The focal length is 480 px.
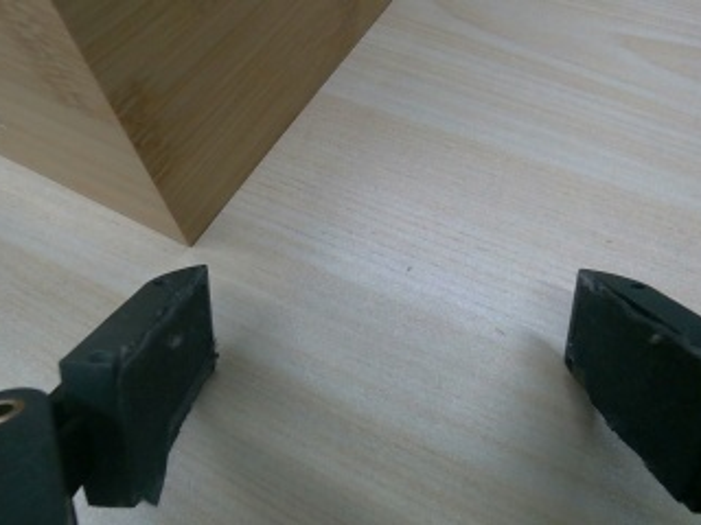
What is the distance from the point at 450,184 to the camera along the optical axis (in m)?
0.13

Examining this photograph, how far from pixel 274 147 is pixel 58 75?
0.06m

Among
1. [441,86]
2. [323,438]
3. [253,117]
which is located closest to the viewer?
[323,438]

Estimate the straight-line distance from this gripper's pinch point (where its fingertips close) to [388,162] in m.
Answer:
0.04

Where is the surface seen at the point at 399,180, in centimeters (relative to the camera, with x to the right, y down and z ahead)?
(1.3, -2.2, 12.7)

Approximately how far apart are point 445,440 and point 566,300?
0.143 ft

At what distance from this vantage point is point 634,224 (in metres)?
0.12

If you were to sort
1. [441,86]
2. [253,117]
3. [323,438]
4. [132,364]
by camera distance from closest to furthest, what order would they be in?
[132,364], [323,438], [253,117], [441,86]

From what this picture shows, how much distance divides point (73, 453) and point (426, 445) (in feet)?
0.21

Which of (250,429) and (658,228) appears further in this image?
(658,228)

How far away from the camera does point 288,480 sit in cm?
9.1

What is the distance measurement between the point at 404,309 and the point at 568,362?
0.120ft

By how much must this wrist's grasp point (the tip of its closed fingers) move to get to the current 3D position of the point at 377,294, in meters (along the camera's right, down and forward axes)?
(-0.002, 0.001, -0.002)

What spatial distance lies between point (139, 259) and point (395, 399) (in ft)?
0.23

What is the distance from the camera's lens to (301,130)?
0.14 metres

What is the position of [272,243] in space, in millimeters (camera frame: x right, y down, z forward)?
(-19, -5, 117)

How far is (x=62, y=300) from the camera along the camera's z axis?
10.9 cm

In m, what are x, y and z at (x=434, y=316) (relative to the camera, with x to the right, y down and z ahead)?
(0.019, 0.012, 0.108)

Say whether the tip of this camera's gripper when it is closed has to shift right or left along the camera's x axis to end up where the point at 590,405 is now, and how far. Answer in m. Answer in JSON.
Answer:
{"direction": "right", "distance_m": 0.042}

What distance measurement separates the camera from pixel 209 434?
95 mm

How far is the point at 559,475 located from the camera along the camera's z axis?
92 mm

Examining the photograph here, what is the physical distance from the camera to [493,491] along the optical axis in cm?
9.0

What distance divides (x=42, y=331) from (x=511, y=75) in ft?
0.48

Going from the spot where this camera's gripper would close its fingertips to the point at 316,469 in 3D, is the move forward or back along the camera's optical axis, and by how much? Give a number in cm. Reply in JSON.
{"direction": "back", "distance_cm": 2.0}

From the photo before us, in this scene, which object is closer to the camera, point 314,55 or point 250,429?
point 250,429

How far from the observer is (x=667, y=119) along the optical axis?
13.9 cm

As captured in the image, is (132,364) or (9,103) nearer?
(132,364)
